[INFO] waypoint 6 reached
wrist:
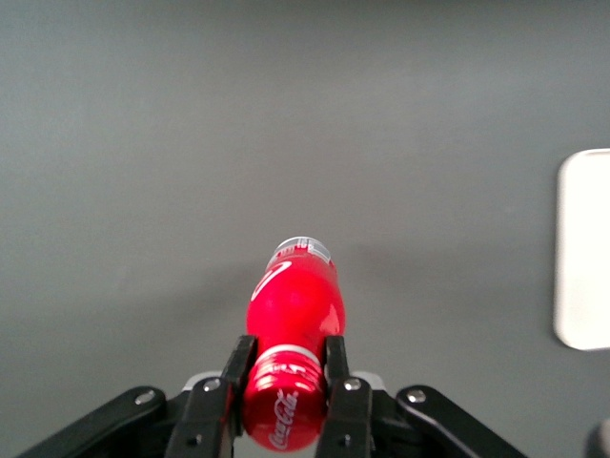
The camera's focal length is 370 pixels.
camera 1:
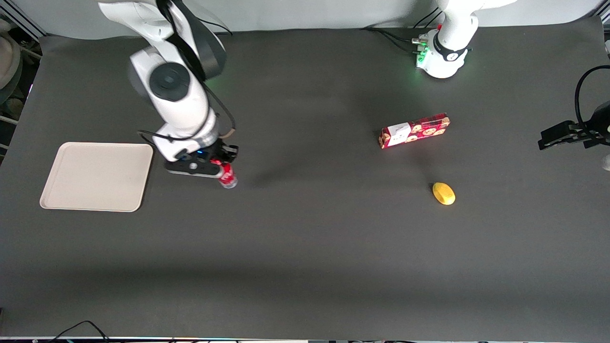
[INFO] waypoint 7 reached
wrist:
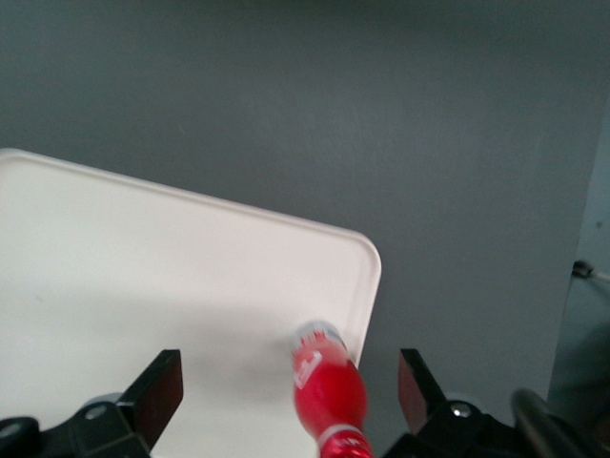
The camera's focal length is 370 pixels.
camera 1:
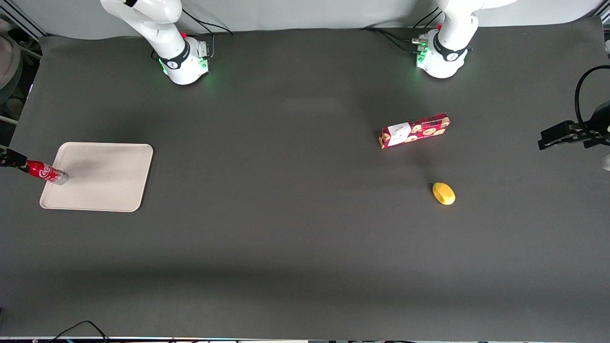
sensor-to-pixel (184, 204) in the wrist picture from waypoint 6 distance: 0.406m
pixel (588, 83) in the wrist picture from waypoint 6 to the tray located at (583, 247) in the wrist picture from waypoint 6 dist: 0.200m
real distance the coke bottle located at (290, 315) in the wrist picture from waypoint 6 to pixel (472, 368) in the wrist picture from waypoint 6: 0.408m
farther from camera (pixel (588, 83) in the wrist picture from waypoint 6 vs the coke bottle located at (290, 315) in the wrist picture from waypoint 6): pixel (588, 83) in the wrist picture from waypoint 6
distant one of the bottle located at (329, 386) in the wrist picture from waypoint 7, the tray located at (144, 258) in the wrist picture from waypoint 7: the tray
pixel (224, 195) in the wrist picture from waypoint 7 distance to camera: 0.340m
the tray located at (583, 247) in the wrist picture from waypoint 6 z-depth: 0.462m
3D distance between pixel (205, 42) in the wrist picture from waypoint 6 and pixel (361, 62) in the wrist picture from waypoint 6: 0.170m
